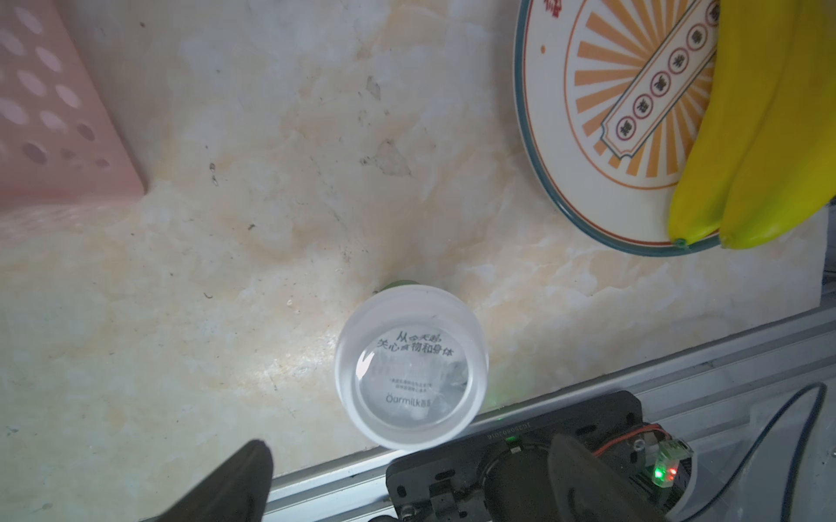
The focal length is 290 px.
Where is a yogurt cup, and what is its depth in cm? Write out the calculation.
Pixel: (408, 375)
Edge pixels: (391, 285), (429, 447)
Size in the image = √((429 − 391)² + (447 − 285)²) = 166 px
Real size ≈ 7.0 cm
Depth = focal length × real size / size in the image = 290 × 7.0 / 166 = 12.2 cm
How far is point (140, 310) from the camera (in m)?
0.185
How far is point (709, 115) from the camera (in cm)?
17.1
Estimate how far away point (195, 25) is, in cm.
15.1
